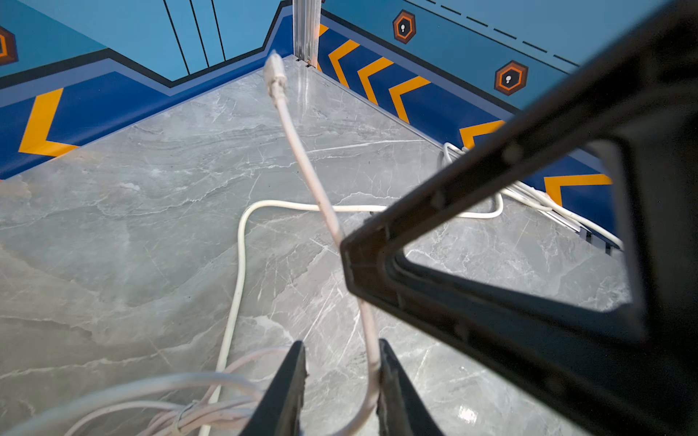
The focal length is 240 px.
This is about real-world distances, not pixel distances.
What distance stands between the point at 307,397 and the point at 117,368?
16.3 cm

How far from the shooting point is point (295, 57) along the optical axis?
54.7 cm

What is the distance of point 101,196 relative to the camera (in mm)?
290

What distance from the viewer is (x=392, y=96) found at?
51.5cm

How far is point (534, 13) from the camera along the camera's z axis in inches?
12.85

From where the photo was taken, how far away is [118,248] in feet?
0.855

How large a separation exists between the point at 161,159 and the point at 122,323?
0.199m

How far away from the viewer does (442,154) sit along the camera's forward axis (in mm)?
423

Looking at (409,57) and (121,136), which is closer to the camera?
(121,136)

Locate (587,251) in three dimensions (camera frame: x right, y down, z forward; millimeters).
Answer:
(359, 52, 355)

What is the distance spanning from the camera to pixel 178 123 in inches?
14.63

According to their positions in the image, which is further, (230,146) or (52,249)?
(230,146)

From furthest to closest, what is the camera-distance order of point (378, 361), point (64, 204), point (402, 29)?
point (402, 29) → point (64, 204) → point (378, 361)

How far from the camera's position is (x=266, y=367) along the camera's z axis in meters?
0.223

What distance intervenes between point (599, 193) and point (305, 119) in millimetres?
490

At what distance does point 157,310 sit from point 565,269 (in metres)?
0.493

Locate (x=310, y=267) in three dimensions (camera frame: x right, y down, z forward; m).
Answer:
(-0.036, 0.057, 0.280)

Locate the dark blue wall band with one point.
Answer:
(113,98)
